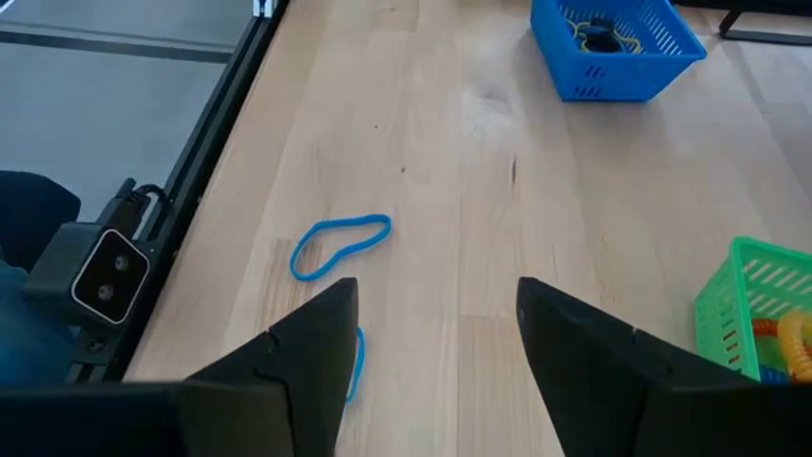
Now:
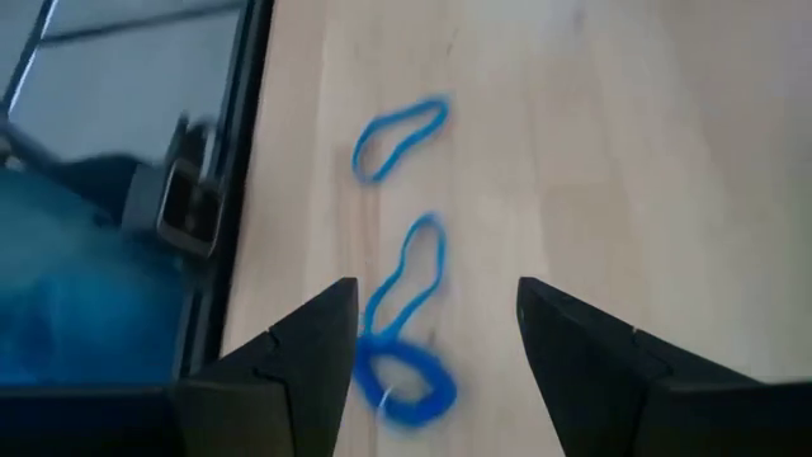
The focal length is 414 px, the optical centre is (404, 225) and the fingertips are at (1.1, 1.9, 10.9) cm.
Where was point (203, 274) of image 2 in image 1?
[102, 344]
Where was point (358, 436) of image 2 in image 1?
out of view
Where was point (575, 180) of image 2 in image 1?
[492, 313]
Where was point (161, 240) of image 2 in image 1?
[72, 303]
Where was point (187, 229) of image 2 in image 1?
[101, 297]
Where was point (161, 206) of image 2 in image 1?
[80, 271]
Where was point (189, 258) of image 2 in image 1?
[91, 326]
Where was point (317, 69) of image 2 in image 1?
[278, 160]
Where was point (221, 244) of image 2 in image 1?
[134, 313]
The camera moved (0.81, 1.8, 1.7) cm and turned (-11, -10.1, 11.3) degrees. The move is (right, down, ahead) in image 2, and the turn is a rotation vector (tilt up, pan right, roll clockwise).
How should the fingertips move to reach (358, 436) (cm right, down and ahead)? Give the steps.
Same point in image 1: out of view, so can't triangulate
Depth ≈ 21.0 cm
Right of the camera = (x - centre x) * depth / focal length = (358 - 404) * 21.0 / 414 = -2.3 cm
Down from the camera = (y - centre y) * depth / focal length = (436 - 225) * 21.0 / 414 = 10.7 cm
Offset = (right, down, depth) - fingertips = (-2.3, 10.7, 21.0) - (1.1, 1.9, 10.9) = (-3.4, 8.8, 10.1) cm
If I closed now, would that point be between the fingertips? no
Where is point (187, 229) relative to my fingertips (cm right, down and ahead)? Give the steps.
Same point in image 1: (101, 297)
Lens distortion: small
Corrected for the turn = (101, 297) rotated by (11, 10.1, -11.3) degrees = (216, 258)
Shift in x = 216 - 187 = 29 px
Pixels from centre = 216 - 404 = -188 px
Depth = (focal length * move right - pixels from centre * move ahead) / shift = (414 * 0.81 - (-188) * 1.7) / 29 = (335.34 - (-319.6)) / 29 = 654.94 / 29 = 22.6 cm
Right of the camera = (x - centre x) * depth / focal length = (187 - 404) * 22.6 / 414 = -11.8 cm
Down from the camera = (y - centre y) * depth / focal length = (229 - 225) * 22.6 / 414 = 0.2 cm
Offset = (right, down, depth) - fingertips = (-11.8, 0.2, 22.6) - (1.1, 1.9, 10.9) = (-12.9, -1.7, 11.7) cm
If I closed now, would that point be between the fingertips? no
